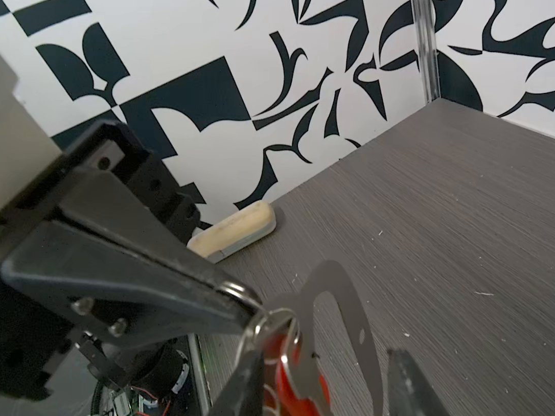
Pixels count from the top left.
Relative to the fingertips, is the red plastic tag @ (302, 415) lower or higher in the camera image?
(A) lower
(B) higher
A
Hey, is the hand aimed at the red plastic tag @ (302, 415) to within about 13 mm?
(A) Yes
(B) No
B
